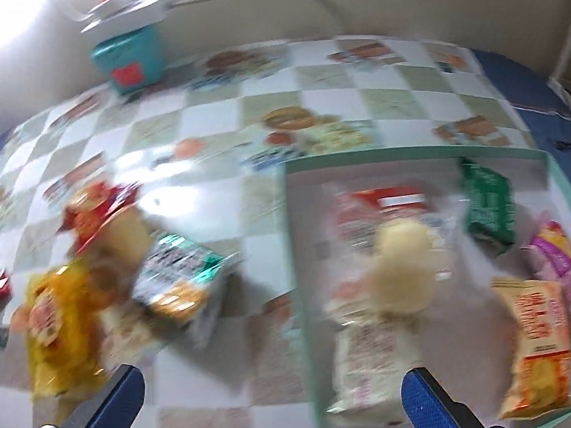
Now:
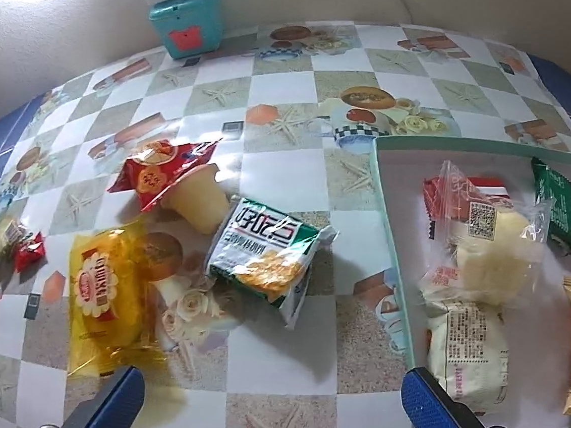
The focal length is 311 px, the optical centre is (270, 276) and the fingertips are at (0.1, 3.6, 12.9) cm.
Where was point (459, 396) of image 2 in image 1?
[364, 407]
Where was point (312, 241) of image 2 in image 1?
[218, 269]
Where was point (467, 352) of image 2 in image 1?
[372, 363]
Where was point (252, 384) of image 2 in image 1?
[177, 399]
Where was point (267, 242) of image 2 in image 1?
[177, 273]
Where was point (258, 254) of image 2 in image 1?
[171, 284]
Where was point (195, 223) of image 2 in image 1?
[125, 258]
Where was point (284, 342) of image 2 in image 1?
[203, 361]
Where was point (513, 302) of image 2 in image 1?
[428, 310]
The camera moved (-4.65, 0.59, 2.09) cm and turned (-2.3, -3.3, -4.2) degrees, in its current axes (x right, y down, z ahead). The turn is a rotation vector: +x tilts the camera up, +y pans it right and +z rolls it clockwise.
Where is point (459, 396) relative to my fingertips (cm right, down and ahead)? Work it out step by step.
Match in image 1: (364, 407)
Lens distortion: too large to triangulate
Depth by eye ≈ 13.8 cm
Right of the camera ≈ 10.3 cm
Down from the camera ≈ 6.6 cm
From the fingertips = (right, down, depth) - fingertips = (10.3, 6.6, 13.8) - (0.1, 3.6, 12.9) = (10.2, 3.0, 0.9) cm
Between the fingers? no
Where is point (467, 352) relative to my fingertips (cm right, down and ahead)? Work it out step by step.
Match in image 1: (372, 363)
Lens distortion: too large to triangulate
Depth by eye ≈ 14.7 cm
Right of the camera ≈ 11.2 cm
Down from the camera ≈ 4.3 cm
From the fingertips = (right, down, depth) - fingertips = (11.2, 4.3, 14.7) - (0.1, 3.6, 12.9) = (11.1, 0.7, 1.8) cm
Between the fingers? no
